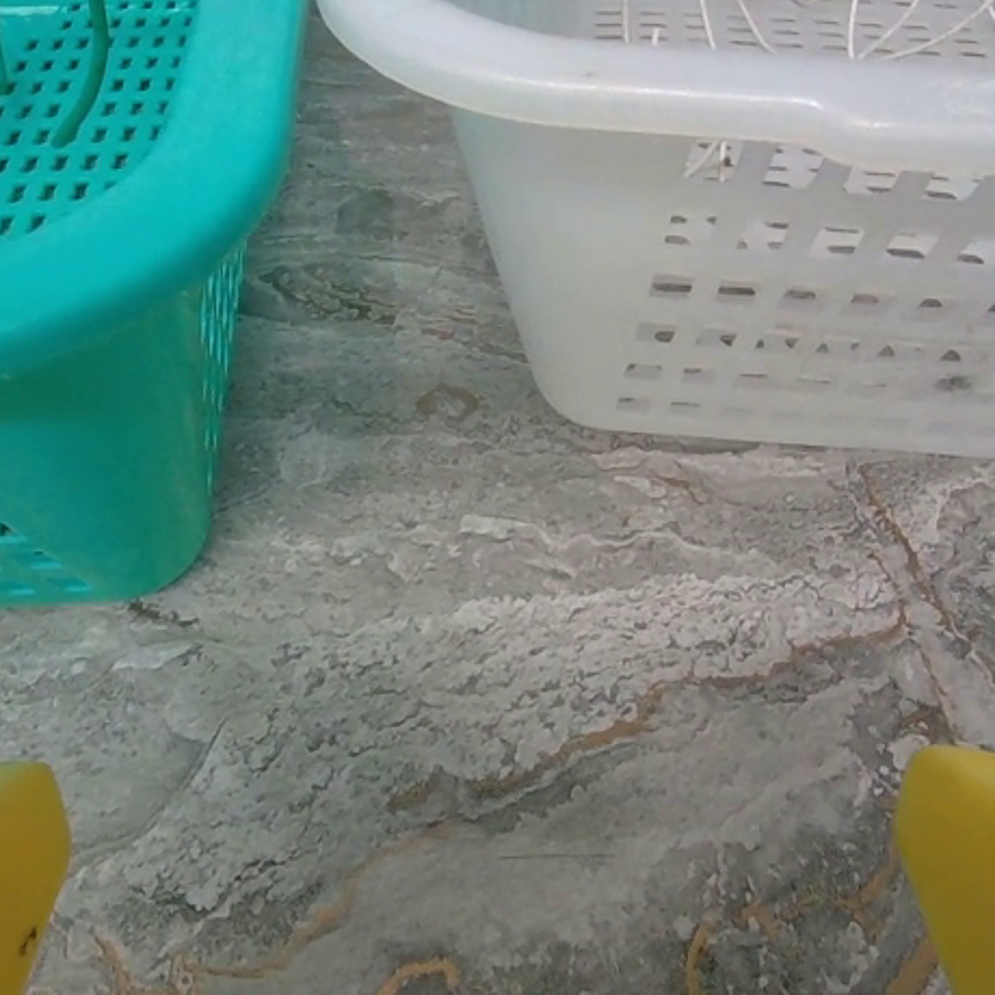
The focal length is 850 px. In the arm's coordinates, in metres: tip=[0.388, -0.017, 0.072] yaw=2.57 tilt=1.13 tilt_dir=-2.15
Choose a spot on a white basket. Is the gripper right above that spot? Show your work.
White basket: at (881, 280)
Where the gripper would land: (479, 913)
Offset right in the picture ≈ 0.059 m
Offset up in the picture ≈ 0.066 m
Picture right, in the arm's axes = (cos(yaw), sin(yaw)) = (cos(2.57), sin(2.57)) = (-0.841, 0.541)
Picture up, in the arm's axes = (-sin(yaw), cos(yaw)) = (-0.541, -0.841)
Move = offset right × picture right + offset up × picture up = 0.059 × (-0.841, 0.541) + 0.066 × (-0.541, -0.841) = (-0.085, -0.024) m
Target = tip + move = (0.388, -0.017) + (-0.085, -0.024) = (0.303, -0.041) m
Distance to move = √((-0.085)² + (-0.024)²) = 0.088 m
Lined up (within 0.02 m)? 0.088 ≥ 0.02, so no
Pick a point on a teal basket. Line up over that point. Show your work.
Teal basket: at (9, 303)
Where the gripper would land: (479, 913)
Offset right in the picture ≈ -0.038 m
Offset up in the picture ≈ 0.023 m
Picture right, in the arm's axes = (cos(yaw), sin(yaw)) = (cos(2.57), sin(2.57)) = (-0.841, 0.541)
Picture up, in the arm's axes = (-sin(yaw), cos(yaw)) = (-0.541, -0.841)
Move = offset right × picture right + offset up × picture up = -0.038 × (-0.841, 0.541) + 0.023 × (-0.541, -0.841) = (0.020, -0.040) m
Target = tip + move = (0.388, -0.017) + (0.020, -0.040) = (0.408, -0.057) m
Distance to move = √(0.020² + (-0.040)²) = 0.045 m
Lined up already (within 0.02 m)? 0.045 ≥ 0.02, so no
